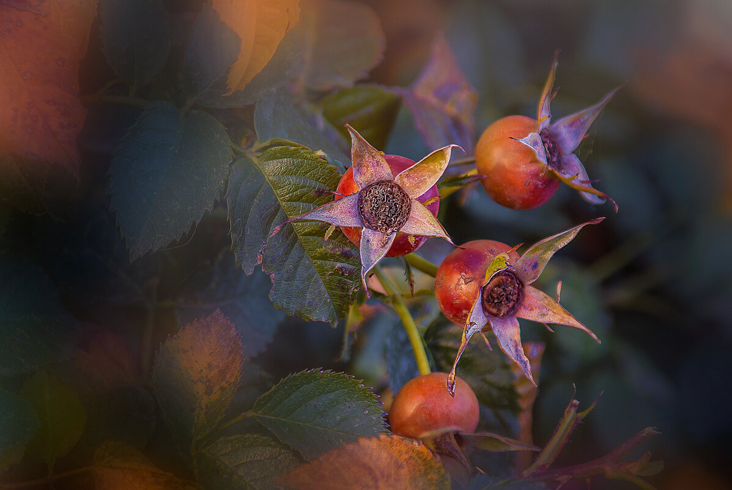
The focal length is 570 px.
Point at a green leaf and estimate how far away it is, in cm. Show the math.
Location: (295, 244)
Opposite edges: (258, 158), (331, 322)
Size in the image = √((331 − 258)² + (322 − 158)²) = 180 px
True size ≈ 3.4 cm
Distance from the camera = focal length × true size / size in the image = 570 × 3.4 / 180 = 10.8 cm
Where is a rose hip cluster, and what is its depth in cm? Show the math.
Location: (474, 266)
Opposite edges: (416, 435), (556, 60)
Size in the image = √((556 − 416)² + (435 − 60)²) = 400 px
True size ≈ 7.4 cm
Distance from the camera = focal length × true size / size in the image = 570 × 7.4 / 400 = 10.5 cm
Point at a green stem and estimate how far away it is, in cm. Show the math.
Location: (405, 322)
Opposite edges: (377, 265), (429, 373)
Size in the image = √((429 − 377)² + (373 − 265)²) = 120 px
True size ≈ 2.5 cm
Distance from the camera = focal length × true size / size in the image = 570 × 2.5 / 120 = 11.9 cm
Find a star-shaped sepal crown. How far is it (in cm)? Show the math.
Location: (385, 200)
Opposite edges: (288, 219), (458, 147)
Size in the image = √((458 − 288)² + (219 − 147)²) = 185 px
True size ≈ 3.2 cm
Distance from the camera = focal length × true size / size in the image = 570 × 3.2 / 185 = 9.9 cm
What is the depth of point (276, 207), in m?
0.110
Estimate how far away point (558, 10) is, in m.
0.153
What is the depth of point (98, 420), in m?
0.110
